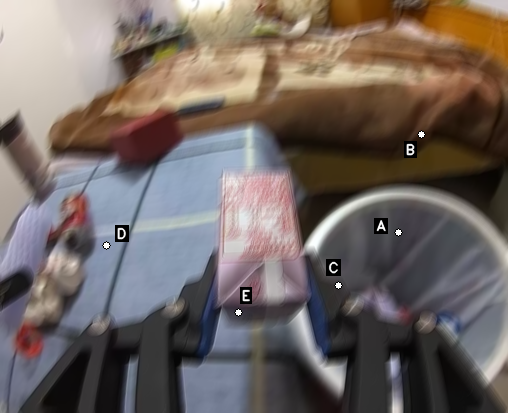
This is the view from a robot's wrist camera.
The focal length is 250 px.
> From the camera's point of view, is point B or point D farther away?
Point B
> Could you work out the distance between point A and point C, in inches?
9.8 inches
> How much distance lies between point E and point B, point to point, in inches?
25.6 inches
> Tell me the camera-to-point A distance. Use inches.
11.2 inches
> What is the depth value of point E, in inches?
3.8 inches
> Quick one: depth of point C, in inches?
3.5 inches
